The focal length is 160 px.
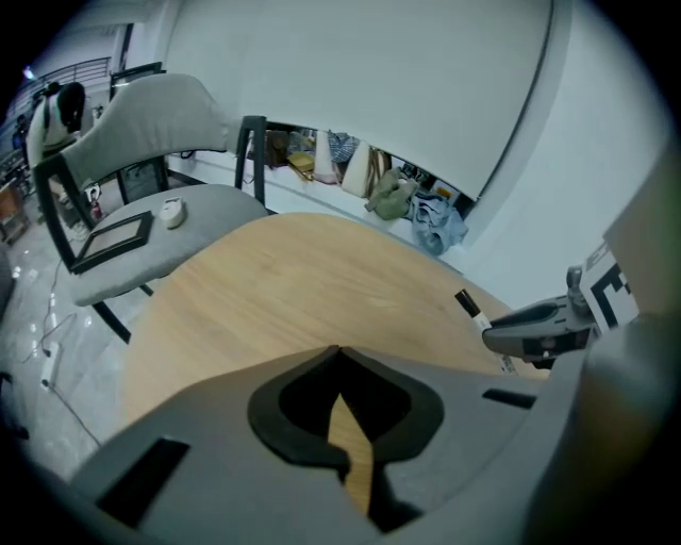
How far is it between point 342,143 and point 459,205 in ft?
2.612

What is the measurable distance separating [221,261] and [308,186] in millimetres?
736

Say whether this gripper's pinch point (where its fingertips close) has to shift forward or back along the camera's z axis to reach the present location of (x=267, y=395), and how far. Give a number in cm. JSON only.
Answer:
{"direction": "back", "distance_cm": 5.9}

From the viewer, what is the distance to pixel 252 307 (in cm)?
15.9

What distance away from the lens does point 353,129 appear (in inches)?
27.62

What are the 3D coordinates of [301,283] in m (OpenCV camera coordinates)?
(-0.050, 0.020, 0.202)

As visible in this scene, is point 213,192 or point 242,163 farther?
point 242,163

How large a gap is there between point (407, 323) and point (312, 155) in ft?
3.364

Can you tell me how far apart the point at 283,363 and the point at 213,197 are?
1.386 ft

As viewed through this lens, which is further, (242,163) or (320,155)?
(320,155)

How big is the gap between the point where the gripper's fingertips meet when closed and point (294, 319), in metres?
0.079

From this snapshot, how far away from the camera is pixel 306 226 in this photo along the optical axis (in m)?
0.300

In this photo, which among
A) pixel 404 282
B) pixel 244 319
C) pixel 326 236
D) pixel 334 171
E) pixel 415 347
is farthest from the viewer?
pixel 334 171

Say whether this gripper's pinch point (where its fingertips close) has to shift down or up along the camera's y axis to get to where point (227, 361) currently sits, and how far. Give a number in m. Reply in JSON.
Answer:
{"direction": "down", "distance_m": 0.030}

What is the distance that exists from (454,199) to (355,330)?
1163mm

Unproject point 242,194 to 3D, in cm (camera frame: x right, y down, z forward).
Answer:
(-25.5, -19.3, 35.6)

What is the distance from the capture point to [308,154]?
2.772 feet

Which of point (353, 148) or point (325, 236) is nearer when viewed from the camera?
point (325, 236)

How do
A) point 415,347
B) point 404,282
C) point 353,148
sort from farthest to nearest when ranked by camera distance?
point 353,148
point 404,282
point 415,347

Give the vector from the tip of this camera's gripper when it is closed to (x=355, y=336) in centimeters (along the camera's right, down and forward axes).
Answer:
(1.0, 2.4, 6.1)

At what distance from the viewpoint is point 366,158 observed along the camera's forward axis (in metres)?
0.631

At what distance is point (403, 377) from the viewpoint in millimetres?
64

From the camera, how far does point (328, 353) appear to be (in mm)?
96

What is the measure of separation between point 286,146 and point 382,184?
0.599 meters

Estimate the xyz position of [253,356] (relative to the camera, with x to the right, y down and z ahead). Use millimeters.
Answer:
(-79, 81, 126)

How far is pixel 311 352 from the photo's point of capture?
0.316 feet

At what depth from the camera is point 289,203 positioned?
2.920ft
